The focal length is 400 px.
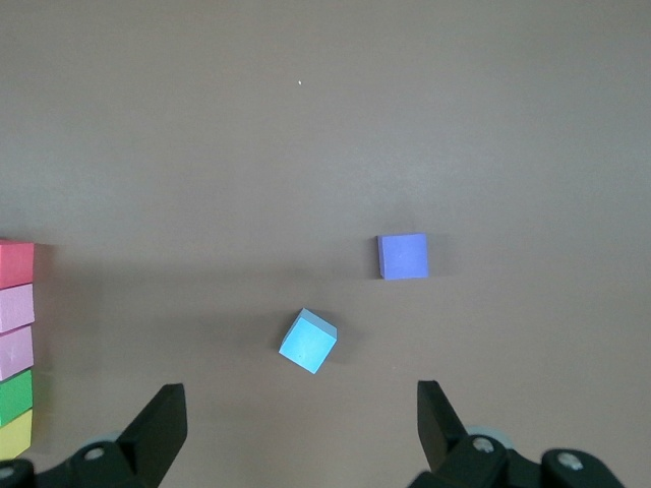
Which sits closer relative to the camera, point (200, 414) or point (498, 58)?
point (498, 58)

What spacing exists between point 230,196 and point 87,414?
414 millimetres

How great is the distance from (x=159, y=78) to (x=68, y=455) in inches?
23.93

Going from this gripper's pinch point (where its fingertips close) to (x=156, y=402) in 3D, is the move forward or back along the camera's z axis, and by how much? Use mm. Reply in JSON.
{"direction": "back", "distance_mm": 34}

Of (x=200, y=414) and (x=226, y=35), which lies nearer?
(x=226, y=35)

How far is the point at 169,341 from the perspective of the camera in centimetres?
60.7

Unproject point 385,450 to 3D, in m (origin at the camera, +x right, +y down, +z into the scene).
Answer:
(0.090, 0.322, 0.614)

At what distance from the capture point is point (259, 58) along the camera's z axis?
1.892 ft

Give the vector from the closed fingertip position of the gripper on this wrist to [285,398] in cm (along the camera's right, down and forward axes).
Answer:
(-5.5, 17.7, 44.7)

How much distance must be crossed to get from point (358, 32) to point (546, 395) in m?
0.622

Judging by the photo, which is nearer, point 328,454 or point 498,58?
point 498,58

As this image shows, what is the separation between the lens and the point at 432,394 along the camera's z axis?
0.440ft

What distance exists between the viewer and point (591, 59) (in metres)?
0.571

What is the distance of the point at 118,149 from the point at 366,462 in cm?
61.4

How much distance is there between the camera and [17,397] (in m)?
0.587

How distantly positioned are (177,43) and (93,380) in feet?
1.752

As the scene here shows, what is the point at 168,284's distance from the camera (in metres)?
0.601

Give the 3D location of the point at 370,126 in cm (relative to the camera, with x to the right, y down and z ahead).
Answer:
(6.3, -17.6, 58.2)

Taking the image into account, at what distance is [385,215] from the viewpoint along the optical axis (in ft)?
1.938

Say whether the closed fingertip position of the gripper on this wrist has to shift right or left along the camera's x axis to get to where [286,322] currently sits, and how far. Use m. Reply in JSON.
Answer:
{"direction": "left", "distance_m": 0.053}

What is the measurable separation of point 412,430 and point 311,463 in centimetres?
16.7

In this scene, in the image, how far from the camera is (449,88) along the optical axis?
577 mm

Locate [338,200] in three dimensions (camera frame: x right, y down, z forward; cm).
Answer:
(1.5, -6.7, 59.0)

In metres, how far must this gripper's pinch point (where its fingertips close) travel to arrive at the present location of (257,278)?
0.445

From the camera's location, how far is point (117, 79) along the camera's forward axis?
1.907ft
